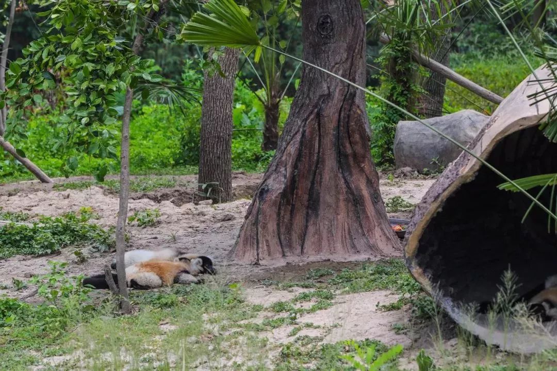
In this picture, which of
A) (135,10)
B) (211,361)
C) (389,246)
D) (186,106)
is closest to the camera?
(211,361)

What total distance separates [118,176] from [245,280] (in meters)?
14.2

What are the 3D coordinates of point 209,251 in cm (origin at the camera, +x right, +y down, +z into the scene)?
(-67, 64, 1288)

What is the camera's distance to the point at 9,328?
880 cm

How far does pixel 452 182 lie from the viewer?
6.99m

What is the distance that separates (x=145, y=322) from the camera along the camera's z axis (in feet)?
24.3

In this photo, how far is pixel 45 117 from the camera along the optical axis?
33.4 meters

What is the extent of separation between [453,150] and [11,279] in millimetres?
11087

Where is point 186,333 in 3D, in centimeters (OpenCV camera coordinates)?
(-47, 76, 684)

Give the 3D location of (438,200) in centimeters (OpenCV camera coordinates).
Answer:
(84, 8, 700)

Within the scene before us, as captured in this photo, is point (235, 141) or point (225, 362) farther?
point (235, 141)

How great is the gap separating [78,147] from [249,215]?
374cm

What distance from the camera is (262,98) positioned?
107 feet

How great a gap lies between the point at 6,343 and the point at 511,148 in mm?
3366

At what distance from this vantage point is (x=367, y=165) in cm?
1212

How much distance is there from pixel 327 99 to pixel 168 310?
127 inches

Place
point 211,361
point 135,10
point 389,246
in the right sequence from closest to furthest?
point 211,361 → point 135,10 → point 389,246

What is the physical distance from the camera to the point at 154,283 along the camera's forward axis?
428 inches

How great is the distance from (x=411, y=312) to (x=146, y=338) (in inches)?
64.1

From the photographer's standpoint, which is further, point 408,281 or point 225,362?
point 408,281

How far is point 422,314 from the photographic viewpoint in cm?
788

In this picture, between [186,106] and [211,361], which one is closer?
[211,361]

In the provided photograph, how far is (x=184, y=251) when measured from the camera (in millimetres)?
12758
